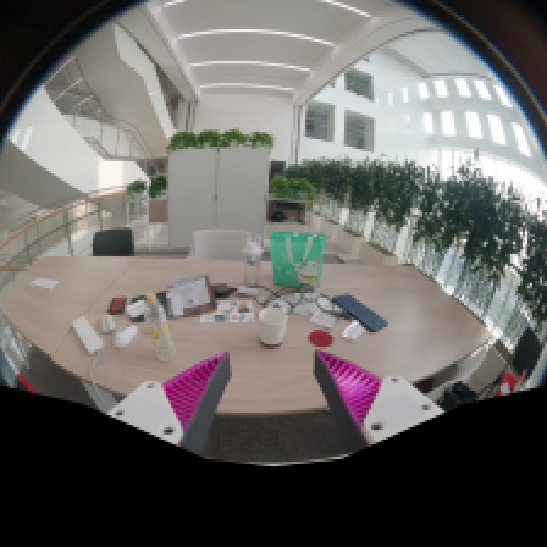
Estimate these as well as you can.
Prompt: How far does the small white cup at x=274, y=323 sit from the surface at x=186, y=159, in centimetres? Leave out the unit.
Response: 311.2

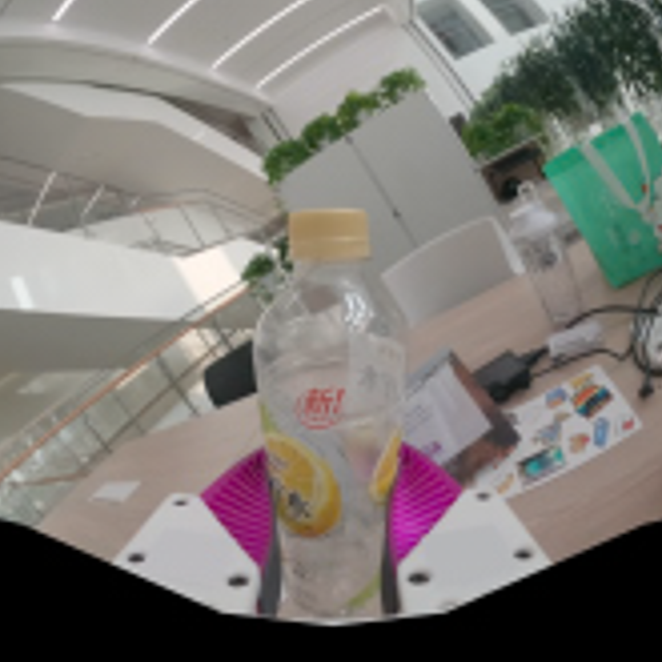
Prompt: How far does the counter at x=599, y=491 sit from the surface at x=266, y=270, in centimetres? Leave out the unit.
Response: 341.3

